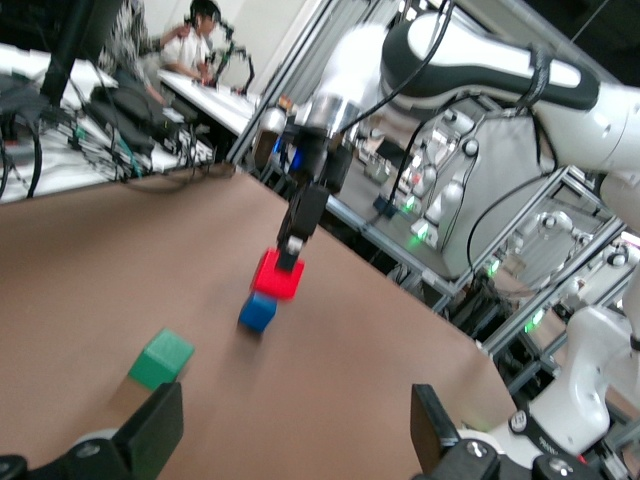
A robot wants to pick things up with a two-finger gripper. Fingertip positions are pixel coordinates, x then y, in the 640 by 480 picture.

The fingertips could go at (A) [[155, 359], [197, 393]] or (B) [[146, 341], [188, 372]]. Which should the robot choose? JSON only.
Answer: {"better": "B", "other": "finger_hits_object"}

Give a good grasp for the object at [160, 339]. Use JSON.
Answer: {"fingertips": [[136, 349], [183, 381]]}

